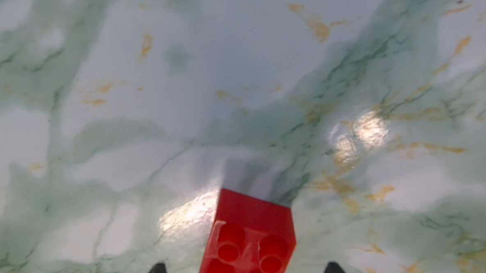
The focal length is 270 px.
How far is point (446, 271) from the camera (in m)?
0.123
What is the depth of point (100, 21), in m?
0.097
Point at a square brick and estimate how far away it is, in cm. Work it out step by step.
Location: (249, 247)
Endpoints: (208, 238), (289, 262)
Size in pixels = √((289 - 208)² + (262 - 238)²) = 84 px
Physical size ≈ 3.0 cm
Distance from the camera = focal length · physical size / size in pixels = 270 · 3.0 / 84 = 9.6 cm
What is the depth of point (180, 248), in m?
0.126
